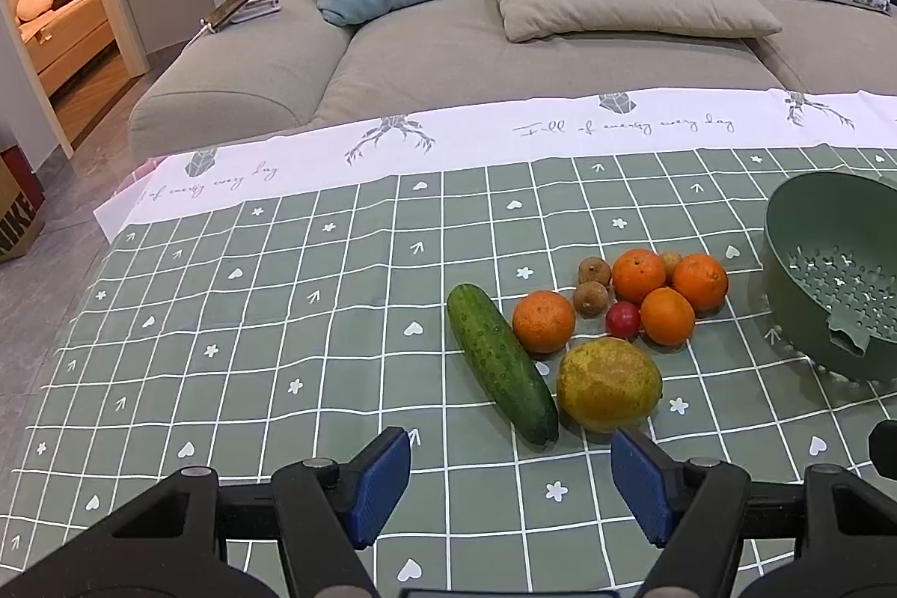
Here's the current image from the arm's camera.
Need depth of the green colander bowl at <870, 283> from the camera. I need it in centimeters.
43.6
Need depth of the large yellow-green fruit at <608, 385> from the camera. I need it in centimeters.
32.9
Need depth of the cucumber at <504, 367> from the camera. I need it in centimeters.
36.8
Need depth of the small red fruit at <625, 313> from the camera. I need it in centimeters.
40.9
Determine whether the cucumber at <504, 367> is narrower than 8 cm.
yes
